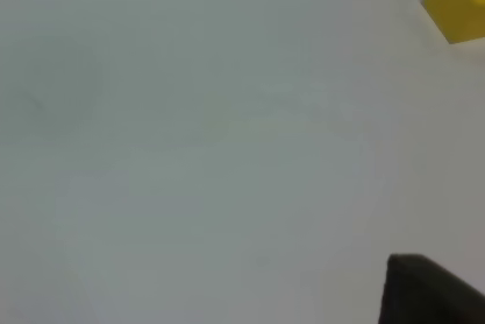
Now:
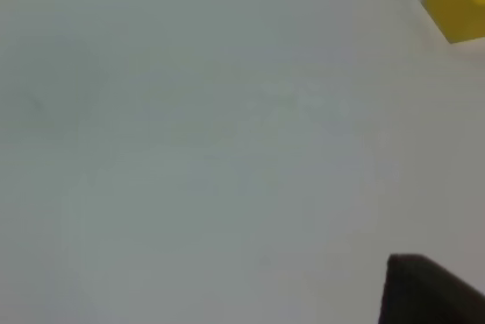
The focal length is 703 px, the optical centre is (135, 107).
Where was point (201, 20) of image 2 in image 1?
[201, 20]
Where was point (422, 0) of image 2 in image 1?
[422, 1]
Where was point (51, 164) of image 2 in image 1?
[52, 165]
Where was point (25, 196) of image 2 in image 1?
[25, 196]
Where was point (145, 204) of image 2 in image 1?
[146, 204]
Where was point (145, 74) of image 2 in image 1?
[146, 74]
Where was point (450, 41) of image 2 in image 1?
[450, 41]
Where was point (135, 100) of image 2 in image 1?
[135, 101]
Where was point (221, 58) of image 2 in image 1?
[221, 59]
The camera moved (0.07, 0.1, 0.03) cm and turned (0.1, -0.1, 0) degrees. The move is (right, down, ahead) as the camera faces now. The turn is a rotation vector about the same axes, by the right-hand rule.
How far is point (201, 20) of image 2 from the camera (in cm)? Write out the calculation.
Same point in image 1: (201, 20)
Lens distortion: small
With the camera's turn undone = (201, 20) rotated by (-0.1, 0.1, 0) degrees = (202, 21)
Disparity in x = 202 − 201 = 1 px, too small to triangulate
Depth ≈ 45.2 cm
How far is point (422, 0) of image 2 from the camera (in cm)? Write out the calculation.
Same point in image 1: (422, 1)
Lens distortion: small
With the camera's turn undone = (422, 1) rotated by (-0.1, 0.1, 0) degrees = (423, 2)
Disparity in y = 2 − 0 = 2 px, too small to triangulate
Depth ≈ 47.9 cm
